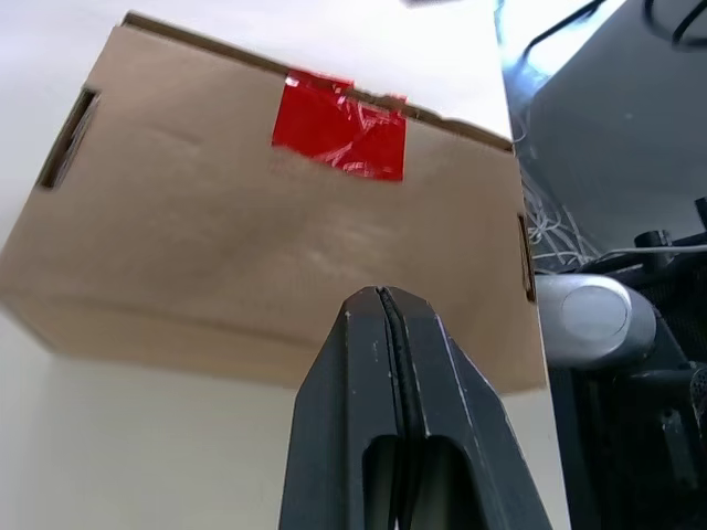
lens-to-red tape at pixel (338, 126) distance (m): 0.125
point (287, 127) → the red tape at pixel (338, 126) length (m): 0.015
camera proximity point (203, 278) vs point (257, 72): point (203, 278)
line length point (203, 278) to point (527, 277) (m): 0.089
